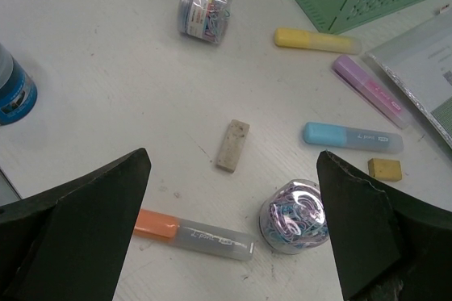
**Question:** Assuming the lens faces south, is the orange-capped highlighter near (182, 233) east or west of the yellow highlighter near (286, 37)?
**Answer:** East.

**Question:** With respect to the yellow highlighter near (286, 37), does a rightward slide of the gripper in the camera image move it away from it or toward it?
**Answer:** Toward it.

